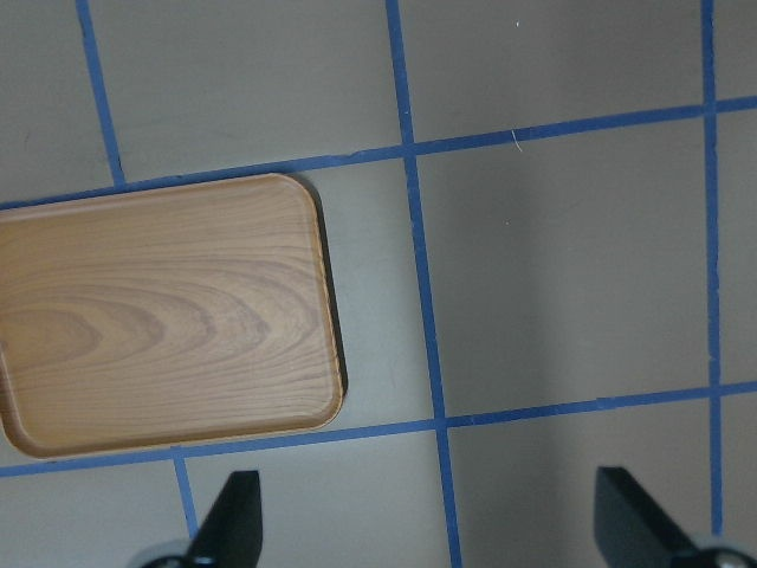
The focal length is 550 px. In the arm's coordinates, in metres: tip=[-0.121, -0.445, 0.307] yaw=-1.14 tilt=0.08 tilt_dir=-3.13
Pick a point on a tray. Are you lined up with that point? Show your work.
Tray: at (167, 314)
Going straight down, the gripper lands at: (408, 288)
Gap right in the picture ≈ -0.209 m
Gap up in the picture ≈ -0.022 m
Picture right, in the arm's axes = (cos(yaw), sin(yaw)) = (cos(-1.14), sin(-1.14)) = (0.418, -0.909)
Picture up, in the arm's axes = (-sin(yaw), cos(yaw)) = (0.909, 0.418)
Move = gap right × picture right + gap up × picture up = -0.209 × (0.418, -0.909) + (-0.022) × (0.909, 0.418) = (-0.107, 0.181) m
New position = tip + move = (-0.121, -0.445) + (-0.107, 0.181) = (-0.228, -0.264) m
Distance to move = √((-0.107)² + 0.181²) = 0.210 m
Lined up (within 0.02 m)? 0.210 ≥ 0.02, so no
